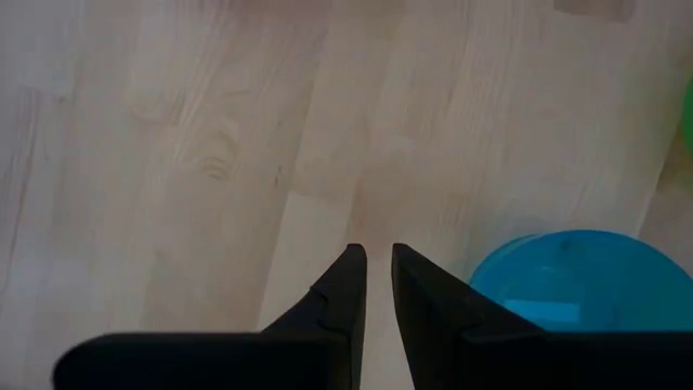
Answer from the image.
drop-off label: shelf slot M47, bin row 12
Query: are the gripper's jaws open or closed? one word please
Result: open
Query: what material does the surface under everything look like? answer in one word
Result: wood
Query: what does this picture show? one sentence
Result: a black gripper is held above a pale wooden surface, with a blue bowl at the lower right and a bit of something green at the right edge.
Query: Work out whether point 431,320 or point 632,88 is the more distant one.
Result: point 632,88
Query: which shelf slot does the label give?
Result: slot M47
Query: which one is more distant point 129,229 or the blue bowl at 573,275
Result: point 129,229
